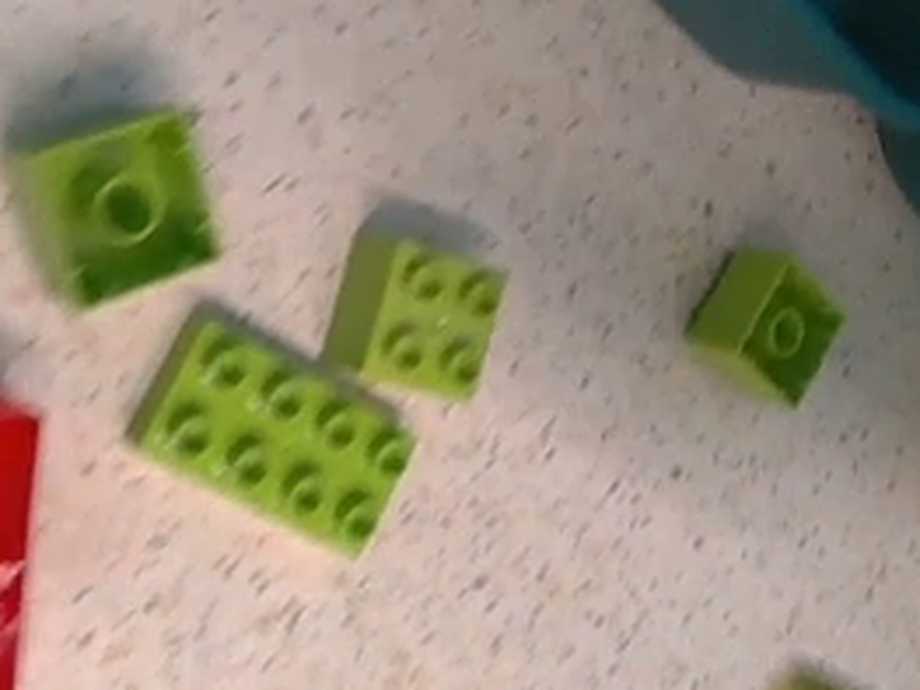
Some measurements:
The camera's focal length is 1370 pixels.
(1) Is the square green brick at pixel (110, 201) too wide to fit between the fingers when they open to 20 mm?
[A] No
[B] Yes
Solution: [B]
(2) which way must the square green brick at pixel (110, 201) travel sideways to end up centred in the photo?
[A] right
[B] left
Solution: [A]
